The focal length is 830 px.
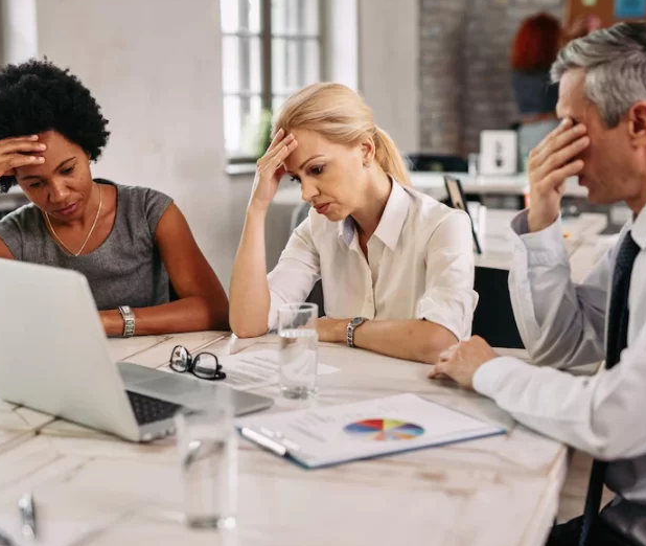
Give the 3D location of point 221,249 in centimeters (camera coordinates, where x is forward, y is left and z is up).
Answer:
(468, 57, 13)

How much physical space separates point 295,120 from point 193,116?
262 cm

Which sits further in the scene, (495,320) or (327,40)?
(327,40)

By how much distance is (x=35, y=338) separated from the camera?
118cm

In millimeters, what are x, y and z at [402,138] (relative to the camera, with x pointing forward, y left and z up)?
(6595, -633, 1063)

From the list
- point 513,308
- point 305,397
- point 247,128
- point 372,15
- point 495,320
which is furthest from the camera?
point 372,15

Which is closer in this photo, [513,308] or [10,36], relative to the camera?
[513,308]

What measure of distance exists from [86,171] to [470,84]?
5.62 meters

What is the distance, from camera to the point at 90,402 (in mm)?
1159

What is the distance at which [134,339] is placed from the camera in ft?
5.85

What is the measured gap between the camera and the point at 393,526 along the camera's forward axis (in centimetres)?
90

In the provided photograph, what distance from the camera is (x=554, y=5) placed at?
686cm

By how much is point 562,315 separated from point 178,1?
3227 mm

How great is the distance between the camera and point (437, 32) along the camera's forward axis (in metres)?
6.79

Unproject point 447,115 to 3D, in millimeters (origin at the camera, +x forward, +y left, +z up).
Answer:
(6993, -1048, 1320)

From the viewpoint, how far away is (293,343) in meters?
1.36

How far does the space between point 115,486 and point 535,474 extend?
51 centimetres

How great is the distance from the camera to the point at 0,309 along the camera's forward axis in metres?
1.21

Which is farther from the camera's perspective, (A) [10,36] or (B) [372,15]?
(B) [372,15]

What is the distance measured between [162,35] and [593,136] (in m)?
3.22

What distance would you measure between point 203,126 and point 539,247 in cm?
316

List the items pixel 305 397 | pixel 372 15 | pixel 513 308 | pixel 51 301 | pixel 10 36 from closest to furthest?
pixel 51 301, pixel 305 397, pixel 513 308, pixel 10 36, pixel 372 15

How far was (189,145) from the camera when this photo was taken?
434cm
